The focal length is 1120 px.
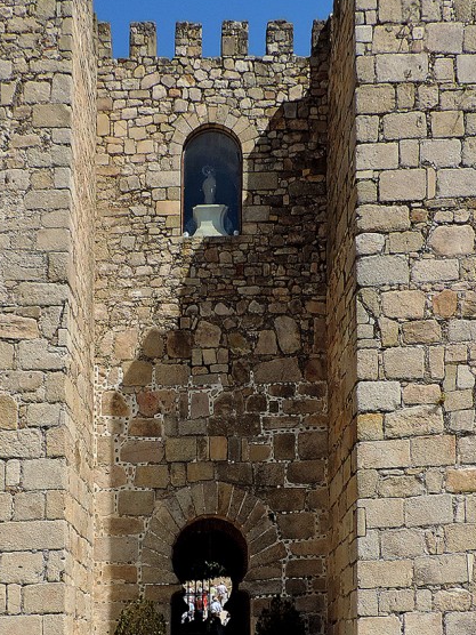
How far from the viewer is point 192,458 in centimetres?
1132

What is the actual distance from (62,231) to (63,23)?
6.28ft

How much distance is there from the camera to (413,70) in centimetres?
965

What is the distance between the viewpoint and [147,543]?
11.1 meters

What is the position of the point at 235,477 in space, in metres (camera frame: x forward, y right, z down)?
(11.28, -0.02, 1.62)

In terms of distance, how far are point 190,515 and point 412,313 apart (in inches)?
134

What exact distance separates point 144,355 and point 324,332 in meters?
1.88

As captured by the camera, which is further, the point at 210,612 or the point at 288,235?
the point at 210,612

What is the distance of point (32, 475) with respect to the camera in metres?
8.96

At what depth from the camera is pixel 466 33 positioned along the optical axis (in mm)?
9723

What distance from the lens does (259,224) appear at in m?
11.9

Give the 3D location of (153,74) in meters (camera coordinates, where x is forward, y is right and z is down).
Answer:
(12.24, -0.92, -2.64)

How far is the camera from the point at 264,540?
11.1 meters

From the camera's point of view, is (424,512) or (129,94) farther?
(129,94)

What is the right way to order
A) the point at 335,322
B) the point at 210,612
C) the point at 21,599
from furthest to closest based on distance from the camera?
the point at 210,612, the point at 335,322, the point at 21,599

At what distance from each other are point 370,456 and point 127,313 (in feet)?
12.1

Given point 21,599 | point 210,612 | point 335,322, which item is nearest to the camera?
point 21,599

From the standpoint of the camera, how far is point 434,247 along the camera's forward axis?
9358 mm

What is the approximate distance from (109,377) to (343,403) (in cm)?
269

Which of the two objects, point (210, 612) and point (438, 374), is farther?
point (210, 612)

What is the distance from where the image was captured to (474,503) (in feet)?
29.2

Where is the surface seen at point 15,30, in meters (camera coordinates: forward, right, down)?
(9.89, -1.96, -2.53)

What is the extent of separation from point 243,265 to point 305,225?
31.1 inches
